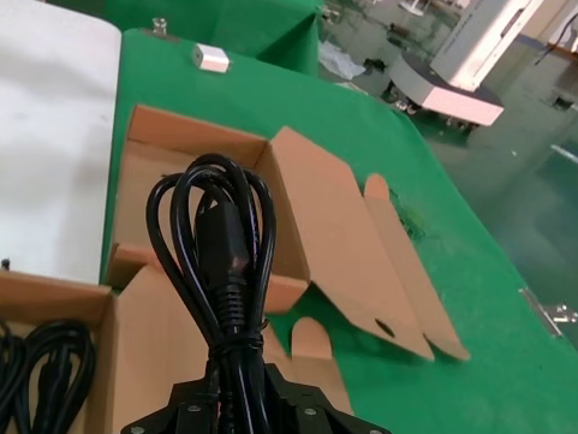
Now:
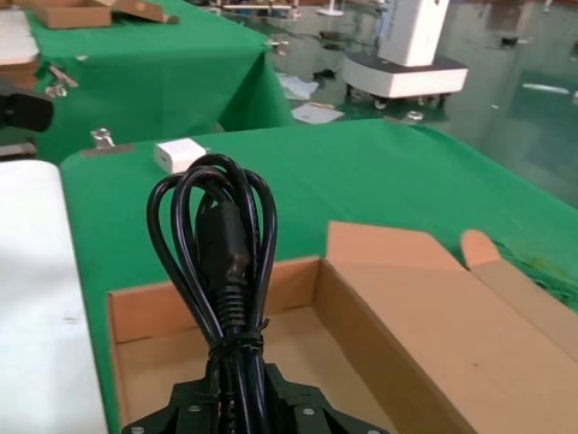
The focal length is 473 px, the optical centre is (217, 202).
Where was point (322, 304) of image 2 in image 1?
[257, 169]
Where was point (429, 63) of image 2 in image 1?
[472, 89]
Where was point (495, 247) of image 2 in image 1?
[389, 193]
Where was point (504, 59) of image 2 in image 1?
[548, 116]
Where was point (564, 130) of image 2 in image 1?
[563, 197]
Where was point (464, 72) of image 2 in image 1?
[499, 111]
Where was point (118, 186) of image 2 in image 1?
[159, 61]
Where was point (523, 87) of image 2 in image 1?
[550, 147]
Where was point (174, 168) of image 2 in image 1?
[203, 64]
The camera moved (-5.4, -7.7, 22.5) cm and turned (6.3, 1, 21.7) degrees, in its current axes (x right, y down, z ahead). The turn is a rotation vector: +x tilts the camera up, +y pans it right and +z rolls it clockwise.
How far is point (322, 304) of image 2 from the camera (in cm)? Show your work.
In image 1: (257, 169)
Lens distortion: small
With the camera's turn undone = (257, 169) rotated by (-6.3, -1, -21.7) degrees = (244, 209)
Shift in y = 209 - 304 = -95 px
Pixels from centre = 209 - 202 = 7 px
Depth = (focal length * move down - pixels from centre * move ahead) / shift = (473 * (-7.7) - 7 * 22.5) / (-95) = (-3642.1 - 157.5) / (-95) = -3799.6 / (-95) = 40.0 cm
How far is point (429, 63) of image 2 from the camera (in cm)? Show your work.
In image 1: (472, 89)
Lens distortion: small
With the camera's turn undone = (472, 89) rotated by (-6.3, -1, -21.7) degrees = (406, 62)
Shift in x = 406 - 429 = -23 px
Pixels from centre = 406 - 217 = 189 px
Depth = (focal length * move right - pixels from centre * move ahead) / shift = (473 * (-5.4) - 189 * 22.5) / (-23) = (-2554.2 - 4252.5) / (-23) = -6806.7 / (-23) = 295.9 cm
